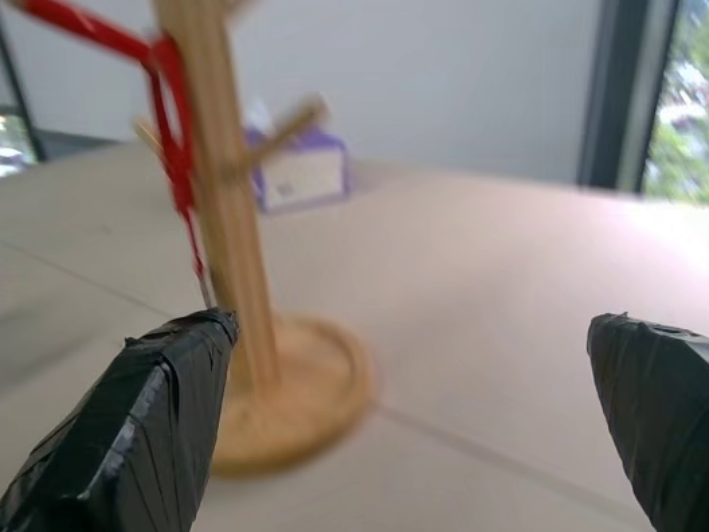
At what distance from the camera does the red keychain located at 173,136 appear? 22.6 cm.
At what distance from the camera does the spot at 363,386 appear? 30.3 cm.
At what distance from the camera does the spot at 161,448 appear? 6.7 cm.
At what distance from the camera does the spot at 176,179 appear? 22.9 cm.
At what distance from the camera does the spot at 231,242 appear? 24.4 cm.
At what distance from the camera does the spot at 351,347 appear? 33.0 cm.
